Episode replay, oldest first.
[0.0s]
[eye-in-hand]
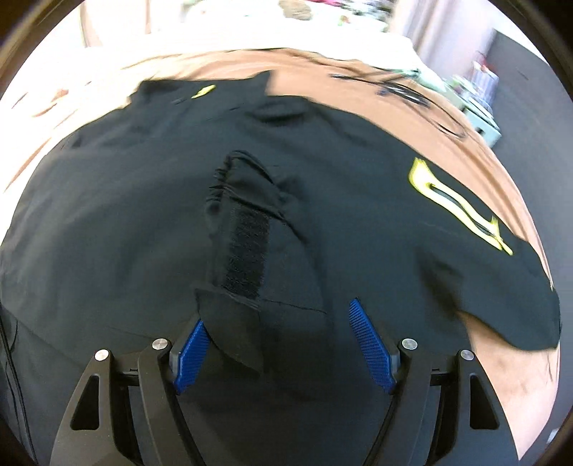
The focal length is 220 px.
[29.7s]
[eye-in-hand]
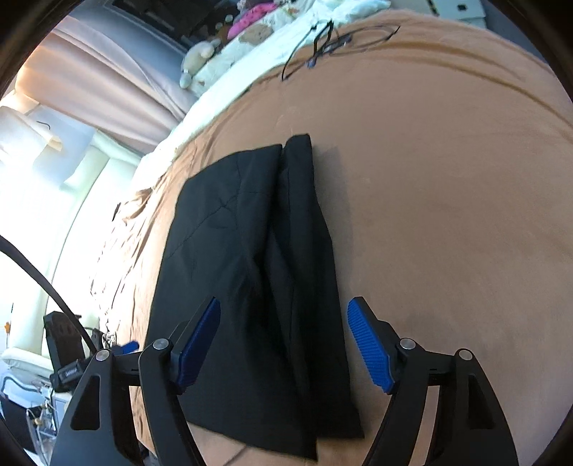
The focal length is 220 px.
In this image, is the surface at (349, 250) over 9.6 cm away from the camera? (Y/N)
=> Y
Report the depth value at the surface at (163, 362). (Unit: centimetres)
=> Approximately 6.3 cm
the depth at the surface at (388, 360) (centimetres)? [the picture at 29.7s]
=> Approximately 6.8 cm
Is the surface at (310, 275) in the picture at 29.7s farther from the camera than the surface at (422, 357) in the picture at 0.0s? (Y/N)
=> Y
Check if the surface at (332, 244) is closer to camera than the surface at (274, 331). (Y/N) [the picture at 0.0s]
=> N
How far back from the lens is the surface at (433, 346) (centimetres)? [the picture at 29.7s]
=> Approximately 9.3 cm
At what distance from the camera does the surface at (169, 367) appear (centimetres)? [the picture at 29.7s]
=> Approximately 6.3 cm
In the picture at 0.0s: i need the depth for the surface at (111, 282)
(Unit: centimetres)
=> Approximately 15.9 cm
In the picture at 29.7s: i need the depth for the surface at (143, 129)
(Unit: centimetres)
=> Approximately 121.6 cm
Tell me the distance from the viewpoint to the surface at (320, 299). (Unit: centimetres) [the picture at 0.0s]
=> Approximately 15.9 cm
